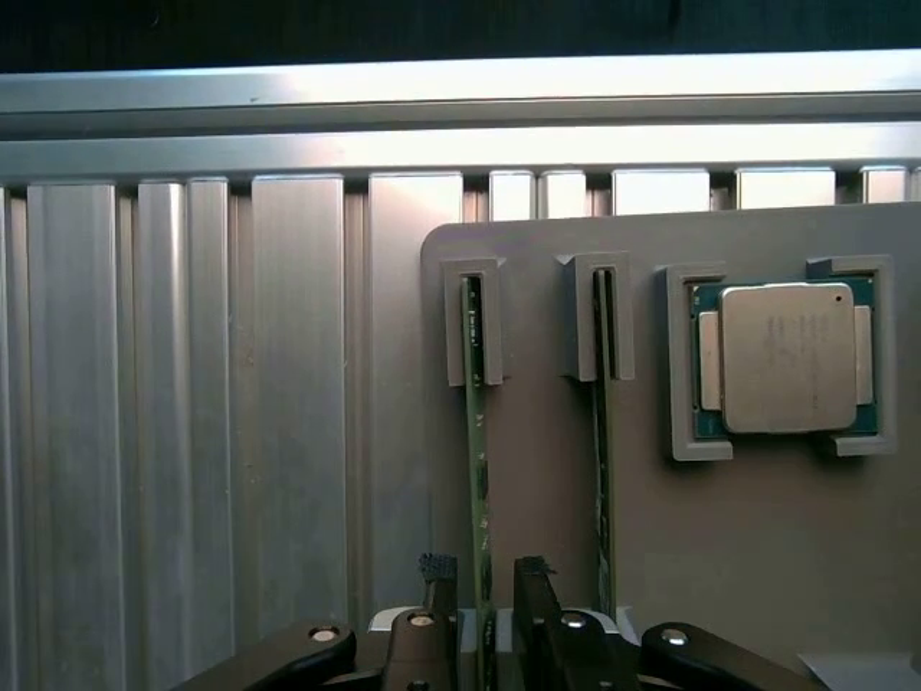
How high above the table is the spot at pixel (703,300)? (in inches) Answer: Approx. 0.7 inches.
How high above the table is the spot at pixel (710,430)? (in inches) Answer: Approx. 0.7 inches.
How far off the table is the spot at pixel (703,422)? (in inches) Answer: Approx. 0.7 inches.
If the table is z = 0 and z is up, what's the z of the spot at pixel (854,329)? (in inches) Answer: Approx. 0.8 inches.
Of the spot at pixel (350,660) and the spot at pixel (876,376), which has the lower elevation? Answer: The spot at pixel (876,376).
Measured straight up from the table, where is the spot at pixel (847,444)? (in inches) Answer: Approx. 0.7 inches.
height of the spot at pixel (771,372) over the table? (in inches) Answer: Approx. 0.9 inches.
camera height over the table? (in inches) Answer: Approx. 7.4 inches.
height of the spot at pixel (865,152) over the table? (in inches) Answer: Approx. 0.0 inches.
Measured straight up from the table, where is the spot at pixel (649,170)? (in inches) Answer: Approx. 0.0 inches.
